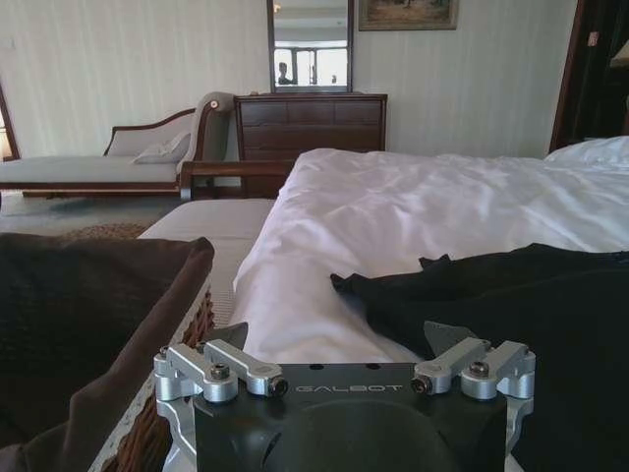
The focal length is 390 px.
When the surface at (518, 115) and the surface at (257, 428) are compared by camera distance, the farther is the surface at (518, 115).
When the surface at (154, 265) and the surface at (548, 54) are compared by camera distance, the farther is the surface at (548, 54).
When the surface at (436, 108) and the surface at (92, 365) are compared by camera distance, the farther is the surface at (436, 108).
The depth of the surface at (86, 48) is 10.5 feet.
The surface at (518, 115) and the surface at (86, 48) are 12.1 feet apart.
